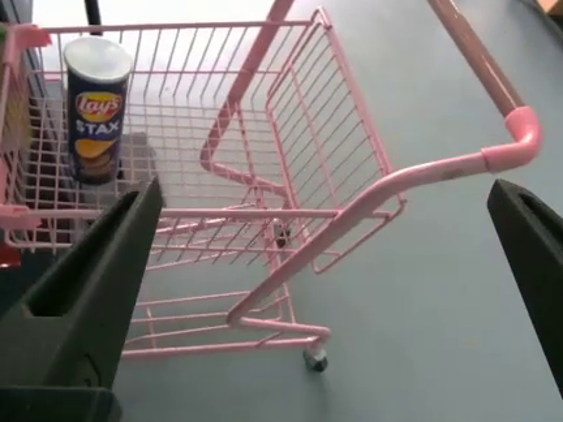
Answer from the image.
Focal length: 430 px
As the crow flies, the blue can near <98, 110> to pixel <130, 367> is 0.8 meters.
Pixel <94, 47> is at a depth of 0.5 meters.
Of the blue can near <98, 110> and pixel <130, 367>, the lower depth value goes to the blue can near <98, 110>.
